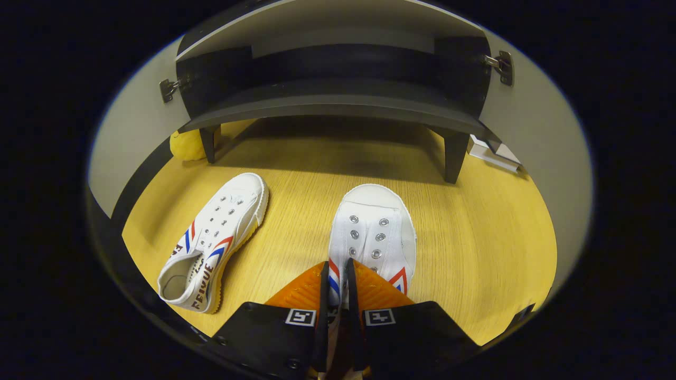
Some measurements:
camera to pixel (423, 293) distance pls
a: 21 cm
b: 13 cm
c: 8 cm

b: 13 cm

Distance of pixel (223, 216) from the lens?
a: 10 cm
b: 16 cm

b: 16 cm

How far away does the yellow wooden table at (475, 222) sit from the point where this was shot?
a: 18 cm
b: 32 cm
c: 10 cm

a: 18 cm

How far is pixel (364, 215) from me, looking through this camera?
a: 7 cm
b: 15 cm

b: 15 cm

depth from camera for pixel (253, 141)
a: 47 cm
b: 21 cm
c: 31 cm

c: 31 cm

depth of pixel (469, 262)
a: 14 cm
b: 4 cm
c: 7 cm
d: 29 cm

a: 14 cm

